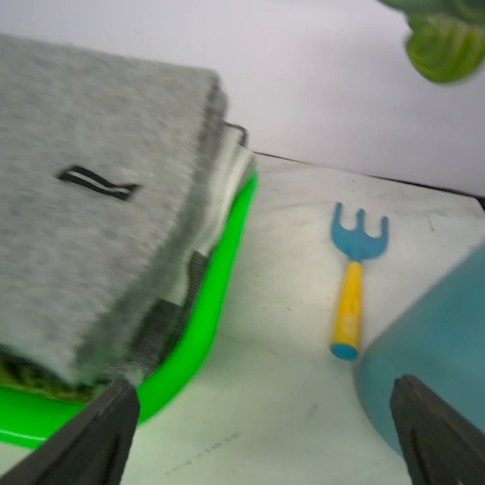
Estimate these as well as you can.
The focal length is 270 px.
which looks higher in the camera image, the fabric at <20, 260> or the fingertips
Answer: In the camera image, the fabric at <20, 260> appears higher than the fingertips.
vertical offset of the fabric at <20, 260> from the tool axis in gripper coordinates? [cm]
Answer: You'd move 2.2 cm up.
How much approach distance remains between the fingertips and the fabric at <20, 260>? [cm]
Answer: 4.9 cm ahead.
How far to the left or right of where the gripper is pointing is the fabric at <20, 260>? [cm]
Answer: Probably 11.7 cm to the left.
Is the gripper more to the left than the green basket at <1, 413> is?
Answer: no
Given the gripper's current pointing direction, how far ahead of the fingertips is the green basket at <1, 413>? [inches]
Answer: Close to 0.6 in.
